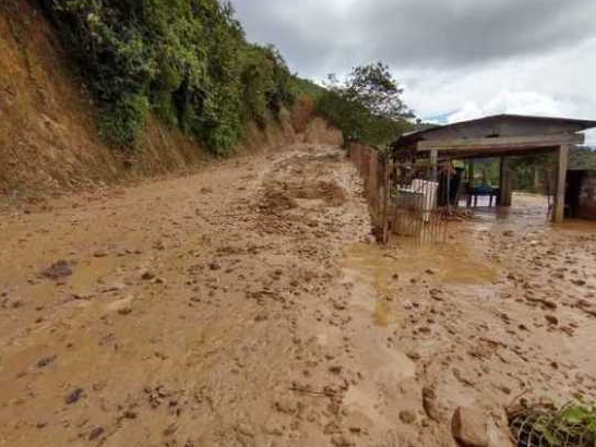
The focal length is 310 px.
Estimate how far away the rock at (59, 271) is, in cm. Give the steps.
Edges: (41, 275), (73, 265)
Actual size ≈ 35.1 cm
Apparent size = √((73 - 41)² + (275 - 265)²) = 34 px
Distance = focal length × actual size / apparent size = 310 × 35.1 / 34 = 320.0 cm
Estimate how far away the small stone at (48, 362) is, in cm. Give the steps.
Edges: (36, 365), (57, 356)
Actual size ≈ 15.2 cm
Apparent size = √((57 - 36)² + (365 - 356)²) = 23 px
Distance = focal length × actual size / apparent size = 310 × 15.2 / 23 = 204.9 cm
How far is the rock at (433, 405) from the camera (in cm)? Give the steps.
Edges: (424, 386), (437, 421)
Actual size ≈ 24.1 cm
Apparent size = √((437 - 424)² + (421 - 386)²) = 37 px
Distance = focal length × actual size / apparent size = 310 × 24.1 / 37 = 201.9 cm
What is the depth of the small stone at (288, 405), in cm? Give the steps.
Edges: (275, 405), (298, 405)
Actual size ≈ 14.2 cm
Apparent size = 298 - 275 = 23 px
Distance = focal length × actual size / apparent size = 310 × 14.2 / 23 = 191.4 cm
